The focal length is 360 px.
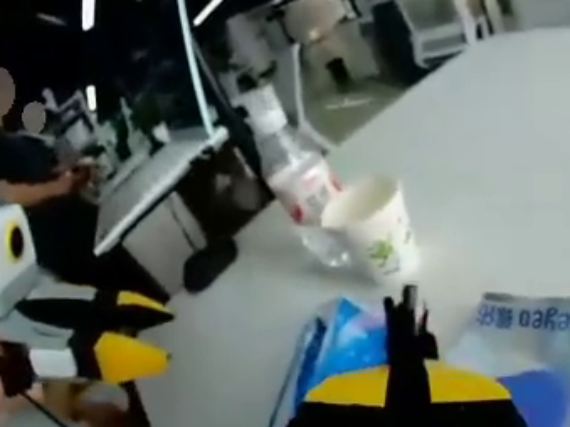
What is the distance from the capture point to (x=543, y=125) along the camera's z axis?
1.213 feet

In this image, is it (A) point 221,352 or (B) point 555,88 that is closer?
(A) point 221,352

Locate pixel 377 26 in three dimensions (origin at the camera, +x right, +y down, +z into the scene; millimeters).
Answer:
(822, -1894, 3146)

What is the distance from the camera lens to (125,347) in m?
0.209

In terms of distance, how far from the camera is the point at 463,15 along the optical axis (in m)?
1.988

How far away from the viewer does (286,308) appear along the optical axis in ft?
1.216

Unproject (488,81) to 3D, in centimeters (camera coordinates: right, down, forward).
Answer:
(38.0, -26.3, 57.3)

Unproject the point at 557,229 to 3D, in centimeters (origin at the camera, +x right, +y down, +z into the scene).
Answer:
(23.3, 1.6, 24.3)

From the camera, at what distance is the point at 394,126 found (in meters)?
0.607

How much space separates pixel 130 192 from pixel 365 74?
13.064 ft

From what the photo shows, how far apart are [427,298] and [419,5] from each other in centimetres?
257.4

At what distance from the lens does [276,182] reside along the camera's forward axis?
33.4cm

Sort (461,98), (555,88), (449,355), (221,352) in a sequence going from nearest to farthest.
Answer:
(449,355)
(221,352)
(555,88)
(461,98)

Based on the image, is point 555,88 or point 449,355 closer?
point 449,355

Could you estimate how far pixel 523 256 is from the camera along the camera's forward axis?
24.7 centimetres

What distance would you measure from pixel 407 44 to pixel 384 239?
3163 millimetres

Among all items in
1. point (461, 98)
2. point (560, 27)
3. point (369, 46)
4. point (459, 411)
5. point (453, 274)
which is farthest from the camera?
point (369, 46)

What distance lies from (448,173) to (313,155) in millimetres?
185

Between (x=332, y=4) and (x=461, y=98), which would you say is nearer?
(x=461, y=98)

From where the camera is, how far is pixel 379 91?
3594mm

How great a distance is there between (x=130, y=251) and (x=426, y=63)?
236.2 centimetres

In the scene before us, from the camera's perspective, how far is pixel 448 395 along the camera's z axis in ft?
0.253

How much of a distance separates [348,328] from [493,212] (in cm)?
18.5
